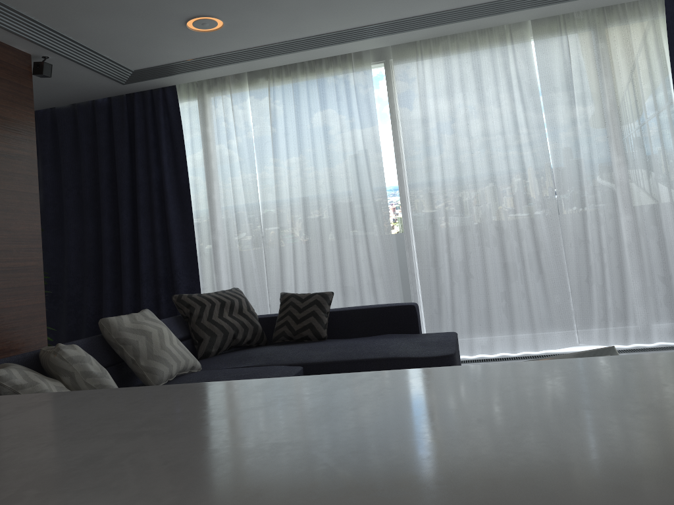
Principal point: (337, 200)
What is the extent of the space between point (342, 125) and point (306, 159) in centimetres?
42

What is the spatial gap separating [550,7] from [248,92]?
2556 millimetres

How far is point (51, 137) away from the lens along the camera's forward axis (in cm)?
544

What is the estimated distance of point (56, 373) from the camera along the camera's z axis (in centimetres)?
233

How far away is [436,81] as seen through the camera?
4.74 m

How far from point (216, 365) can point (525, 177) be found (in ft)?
8.69

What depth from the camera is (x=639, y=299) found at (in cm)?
427

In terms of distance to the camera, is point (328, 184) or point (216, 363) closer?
point (216, 363)

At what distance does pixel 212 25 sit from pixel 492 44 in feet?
7.17

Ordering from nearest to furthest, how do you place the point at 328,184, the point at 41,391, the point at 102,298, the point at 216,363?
the point at 41,391
the point at 216,363
the point at 328,184
the point at 102,298

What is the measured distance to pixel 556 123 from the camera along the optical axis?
448 cm

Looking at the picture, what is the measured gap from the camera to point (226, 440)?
0.38m

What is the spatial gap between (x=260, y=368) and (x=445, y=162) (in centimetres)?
231

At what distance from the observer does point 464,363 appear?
430cm

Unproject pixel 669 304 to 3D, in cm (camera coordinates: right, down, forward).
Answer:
(240, 75, 420)

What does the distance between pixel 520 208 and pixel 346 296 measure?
1.55 m

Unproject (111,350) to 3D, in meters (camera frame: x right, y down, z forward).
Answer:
(-1.19, 0.79, 3.06)

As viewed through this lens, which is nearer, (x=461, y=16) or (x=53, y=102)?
(x=461, y=16)

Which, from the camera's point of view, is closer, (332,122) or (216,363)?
(216,363)

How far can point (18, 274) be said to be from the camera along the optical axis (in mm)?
3790

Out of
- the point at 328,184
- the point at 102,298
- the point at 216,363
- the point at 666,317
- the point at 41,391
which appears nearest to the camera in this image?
the point at 41,391

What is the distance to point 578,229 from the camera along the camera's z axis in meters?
4.40

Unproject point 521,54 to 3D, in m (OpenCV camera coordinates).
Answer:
(1.46, -1.16, 4.59)
